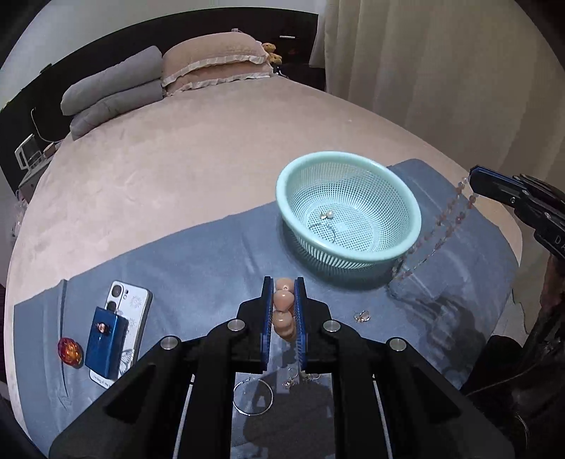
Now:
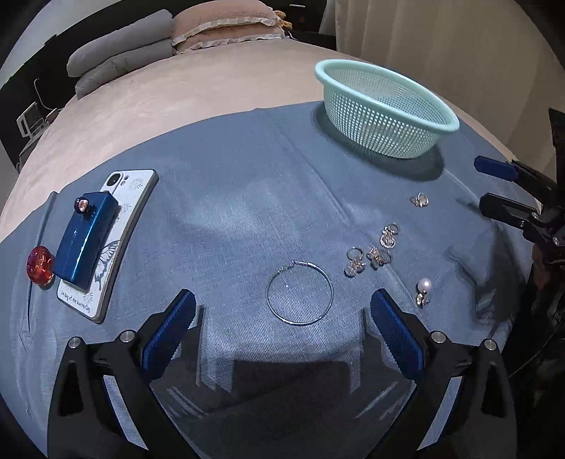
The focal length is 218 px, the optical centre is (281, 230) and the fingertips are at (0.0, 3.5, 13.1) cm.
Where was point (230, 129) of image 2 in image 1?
[207, 244]
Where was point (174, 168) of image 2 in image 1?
[161, 281]
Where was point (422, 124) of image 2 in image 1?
[369, 260]
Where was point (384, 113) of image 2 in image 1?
[331, 254]
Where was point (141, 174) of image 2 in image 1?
[138, 292]
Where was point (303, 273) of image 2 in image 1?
[254, 384]
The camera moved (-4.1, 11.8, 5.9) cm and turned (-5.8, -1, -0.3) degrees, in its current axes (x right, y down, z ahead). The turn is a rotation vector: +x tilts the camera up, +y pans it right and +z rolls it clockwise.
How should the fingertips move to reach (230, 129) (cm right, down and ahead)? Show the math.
In image 1: (207, 244)
Lens distortion: too large to triangulate
Depth ≈ 24.9 cm
Right of the camera ≈ -6.5 cm
Down from the camera ≈ -12.8 cm
From the fingertips = (right, down, depth) - fingertips = (-6.5, -12.8, 24.9) - (0.0, 3.5, 13.1) = (-6.5, -16.3, 11.8) cm
Between the fingers? no
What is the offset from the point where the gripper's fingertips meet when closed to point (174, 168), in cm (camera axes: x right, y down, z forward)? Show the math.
In image 1: (161, 281)
Lens distortion: too large to triangulate
Depth ≈ 20.9 cm
Right of the camera ≈ -11.7 cm
Down from the camera ≈ -6.8 cm
From the fingertips = (right, down, depth) - fingertips = (-11.7, -6.8, 20.9) - (0.0, 3.5, 13.1) = (-11.7, -10.3, 7.8) cm
Between the fingers? no
